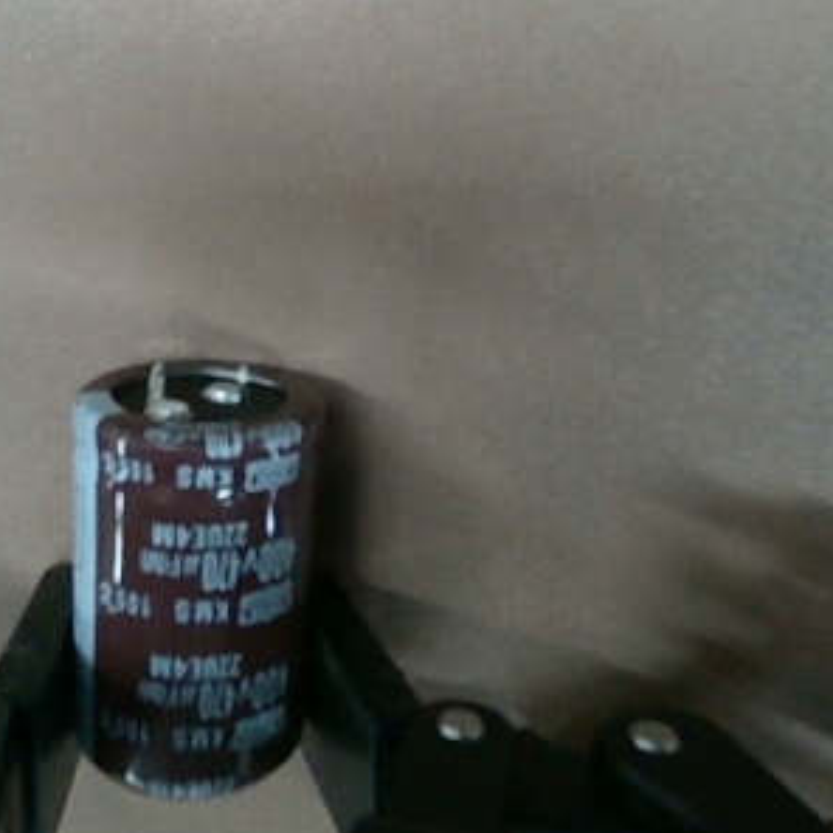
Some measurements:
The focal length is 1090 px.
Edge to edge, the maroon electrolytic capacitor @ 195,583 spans one inch.
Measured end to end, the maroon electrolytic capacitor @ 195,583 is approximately two inches.
